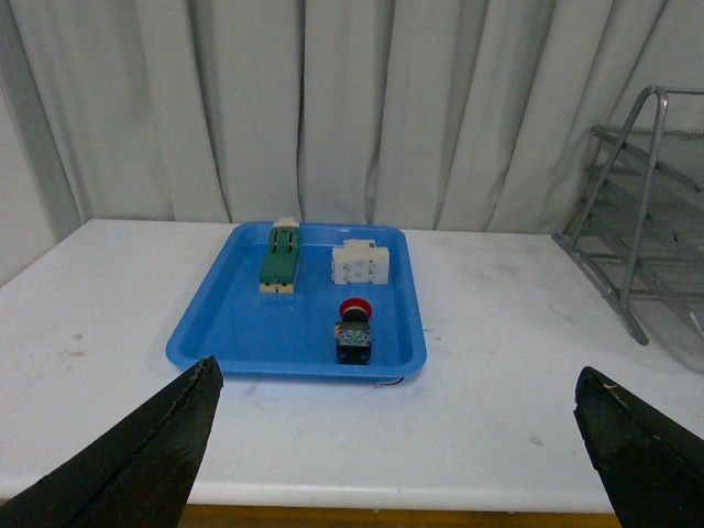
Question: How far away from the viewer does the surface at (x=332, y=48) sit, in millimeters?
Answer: The surface at (x=332, y=48) sits about 581 millimeters away.

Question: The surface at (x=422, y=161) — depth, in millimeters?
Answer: Somewhere near 666 millimeters.

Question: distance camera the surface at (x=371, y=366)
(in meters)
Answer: It's 0.424 meters away.

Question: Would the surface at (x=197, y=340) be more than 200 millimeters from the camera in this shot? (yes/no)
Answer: Yes

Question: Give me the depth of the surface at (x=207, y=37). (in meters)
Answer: It's about 0.579 meters away.

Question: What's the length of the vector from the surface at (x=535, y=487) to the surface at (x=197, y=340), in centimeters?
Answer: Best guess: 35.2 centimeters.

